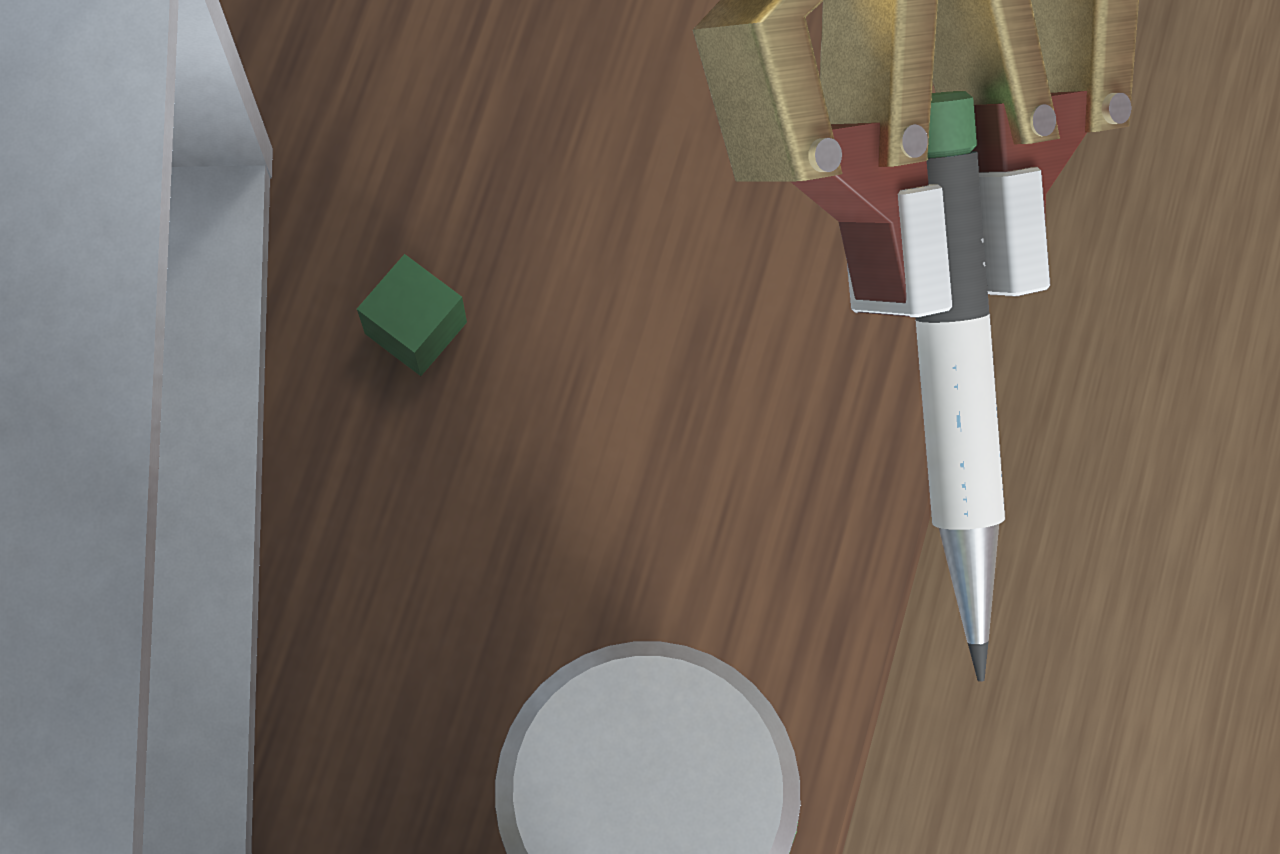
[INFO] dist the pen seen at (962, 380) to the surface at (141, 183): 230 mm
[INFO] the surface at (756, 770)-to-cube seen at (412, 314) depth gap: 137 mm
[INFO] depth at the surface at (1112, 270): 1470 mm
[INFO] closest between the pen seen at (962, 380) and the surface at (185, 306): The pen seen at (962, 380)
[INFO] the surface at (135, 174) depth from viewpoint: 473 mm
